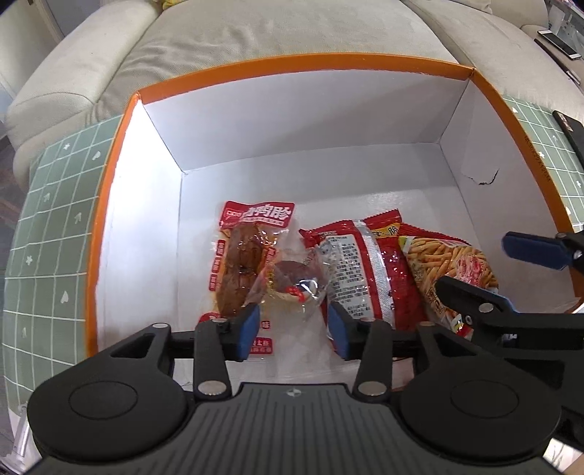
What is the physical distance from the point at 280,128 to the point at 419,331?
0.207 m

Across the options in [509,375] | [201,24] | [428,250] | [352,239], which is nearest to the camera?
[509,375]

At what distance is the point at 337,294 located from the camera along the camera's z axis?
19.1 cm

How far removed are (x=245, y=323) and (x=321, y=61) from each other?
18.4 centimetres

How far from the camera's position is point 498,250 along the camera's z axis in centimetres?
19.7

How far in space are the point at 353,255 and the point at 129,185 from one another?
16.9cm

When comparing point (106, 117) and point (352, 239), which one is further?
point (106, 117)

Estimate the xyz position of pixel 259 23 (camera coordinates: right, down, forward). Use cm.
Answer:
(-6.3, -41.2, 38.3)

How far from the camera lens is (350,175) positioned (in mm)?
255

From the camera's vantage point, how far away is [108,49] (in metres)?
0.401

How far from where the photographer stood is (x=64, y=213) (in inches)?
10.24

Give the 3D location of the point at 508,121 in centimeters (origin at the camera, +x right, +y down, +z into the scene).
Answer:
(17.4, -9.9, 15.1)

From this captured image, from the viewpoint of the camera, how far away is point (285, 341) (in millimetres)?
204

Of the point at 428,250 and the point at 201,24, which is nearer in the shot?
the point at 428,250

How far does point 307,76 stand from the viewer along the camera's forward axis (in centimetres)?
18.1

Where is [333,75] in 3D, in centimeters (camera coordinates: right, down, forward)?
(3.2, -13.1, 18.2)

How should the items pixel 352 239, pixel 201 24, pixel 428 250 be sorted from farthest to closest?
pixel 201 24, pixel 352 239, pixel 428 250

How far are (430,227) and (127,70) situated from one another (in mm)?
570

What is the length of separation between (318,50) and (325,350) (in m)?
0.420

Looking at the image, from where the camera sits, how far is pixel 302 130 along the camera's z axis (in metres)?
0.238

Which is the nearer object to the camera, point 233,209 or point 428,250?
point 428,250

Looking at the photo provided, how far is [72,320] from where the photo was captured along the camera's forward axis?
211 mm

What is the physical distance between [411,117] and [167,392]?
280 millimetres
